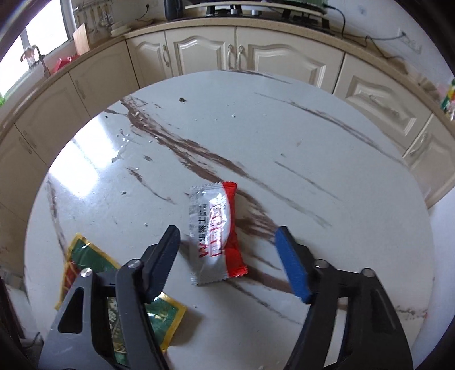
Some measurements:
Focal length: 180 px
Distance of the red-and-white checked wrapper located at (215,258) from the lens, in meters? 0.111
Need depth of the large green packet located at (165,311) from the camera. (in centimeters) 9.0
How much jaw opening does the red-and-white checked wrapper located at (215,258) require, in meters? 0.033
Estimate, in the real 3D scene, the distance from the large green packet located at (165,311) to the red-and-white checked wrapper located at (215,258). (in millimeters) 53
